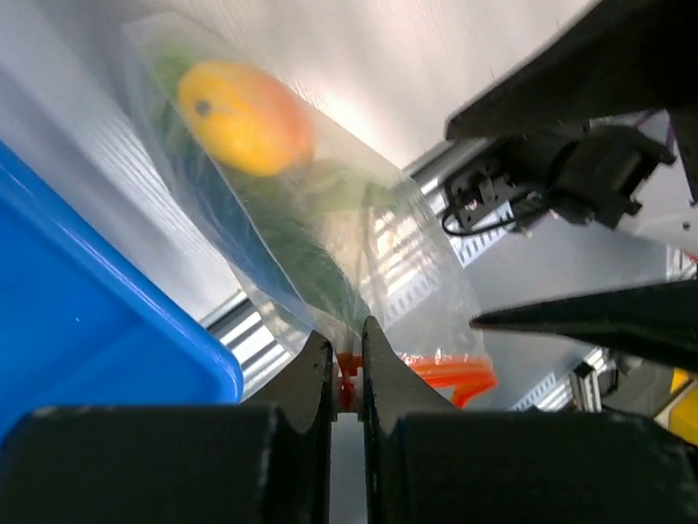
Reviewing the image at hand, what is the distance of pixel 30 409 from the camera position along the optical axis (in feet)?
1.176

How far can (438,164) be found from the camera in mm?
459

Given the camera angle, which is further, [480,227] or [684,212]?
[480,227]

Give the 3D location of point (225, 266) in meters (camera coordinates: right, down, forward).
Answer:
(-0.108, 0.004, 0.397)

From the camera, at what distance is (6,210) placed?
0.303m

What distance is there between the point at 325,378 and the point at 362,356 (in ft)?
0.060

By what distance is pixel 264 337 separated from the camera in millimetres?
447

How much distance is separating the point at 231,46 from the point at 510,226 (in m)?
0.370

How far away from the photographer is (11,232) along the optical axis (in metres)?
0.310

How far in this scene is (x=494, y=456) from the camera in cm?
3.2

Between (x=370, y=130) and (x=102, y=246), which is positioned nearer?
(x=102, y=246)

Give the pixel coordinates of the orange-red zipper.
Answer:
(444, 366)

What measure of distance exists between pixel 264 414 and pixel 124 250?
35.9 centimetres

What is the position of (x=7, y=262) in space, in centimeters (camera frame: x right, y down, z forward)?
(-23.8, 0.0, 31.6)

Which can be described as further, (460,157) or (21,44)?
(460,157)

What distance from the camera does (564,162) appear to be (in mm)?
428

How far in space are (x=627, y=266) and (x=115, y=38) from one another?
0.746 m

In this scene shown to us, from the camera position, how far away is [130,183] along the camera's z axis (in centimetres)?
33.6
